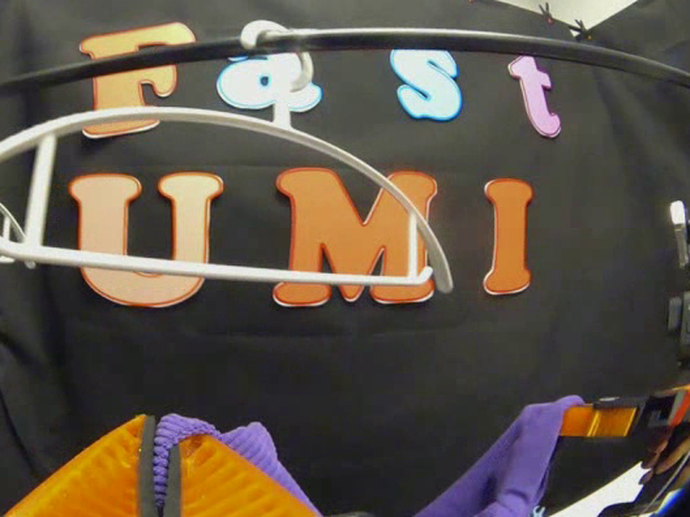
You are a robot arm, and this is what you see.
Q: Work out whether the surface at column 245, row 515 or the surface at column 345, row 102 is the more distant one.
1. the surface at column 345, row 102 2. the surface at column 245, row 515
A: 1
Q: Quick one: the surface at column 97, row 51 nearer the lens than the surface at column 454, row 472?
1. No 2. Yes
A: 2
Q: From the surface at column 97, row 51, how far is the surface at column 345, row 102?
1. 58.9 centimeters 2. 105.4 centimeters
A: 1
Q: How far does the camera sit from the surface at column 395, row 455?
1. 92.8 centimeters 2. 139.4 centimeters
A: 1
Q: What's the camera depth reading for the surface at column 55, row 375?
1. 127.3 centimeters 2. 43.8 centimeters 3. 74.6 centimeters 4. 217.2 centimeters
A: 3
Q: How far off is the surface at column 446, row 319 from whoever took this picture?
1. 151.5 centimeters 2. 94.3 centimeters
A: 2
